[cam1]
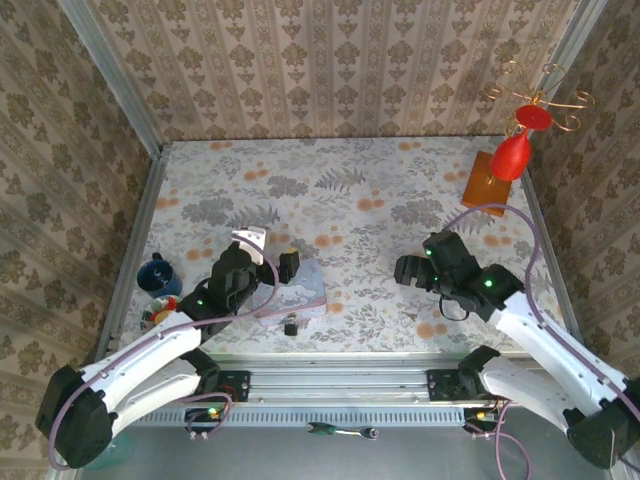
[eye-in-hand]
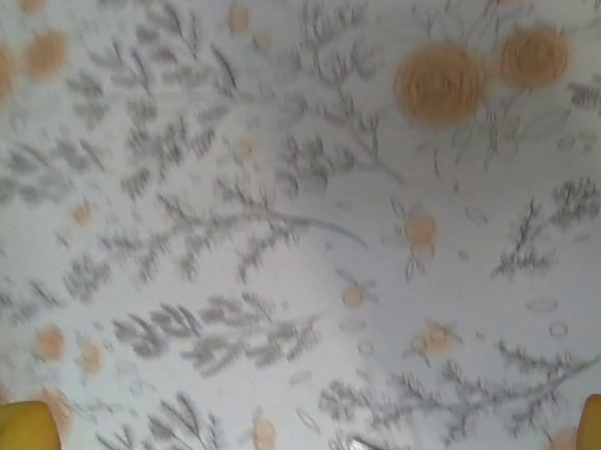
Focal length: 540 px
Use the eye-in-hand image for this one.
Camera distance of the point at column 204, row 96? 0.272 metres
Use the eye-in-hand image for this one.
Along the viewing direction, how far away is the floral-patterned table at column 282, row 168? 0.255 metres
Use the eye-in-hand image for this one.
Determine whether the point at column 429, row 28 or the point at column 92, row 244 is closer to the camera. the point at column 429, row 28
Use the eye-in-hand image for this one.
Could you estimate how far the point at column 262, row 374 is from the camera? 0.247 metres
